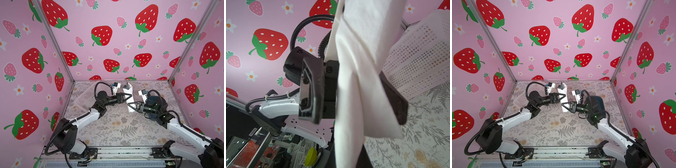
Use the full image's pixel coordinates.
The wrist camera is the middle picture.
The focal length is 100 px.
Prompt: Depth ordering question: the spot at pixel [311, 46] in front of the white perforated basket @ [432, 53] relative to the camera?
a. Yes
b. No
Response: b.

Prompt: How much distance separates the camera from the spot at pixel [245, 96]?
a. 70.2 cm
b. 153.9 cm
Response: a.

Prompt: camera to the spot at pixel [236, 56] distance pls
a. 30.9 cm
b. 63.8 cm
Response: b.

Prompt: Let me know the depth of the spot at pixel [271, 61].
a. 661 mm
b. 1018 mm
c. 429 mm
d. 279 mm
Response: a.

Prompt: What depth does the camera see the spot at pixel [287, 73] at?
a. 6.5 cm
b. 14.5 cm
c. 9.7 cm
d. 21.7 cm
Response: d.

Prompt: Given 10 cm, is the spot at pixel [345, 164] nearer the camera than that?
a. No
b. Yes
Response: b.

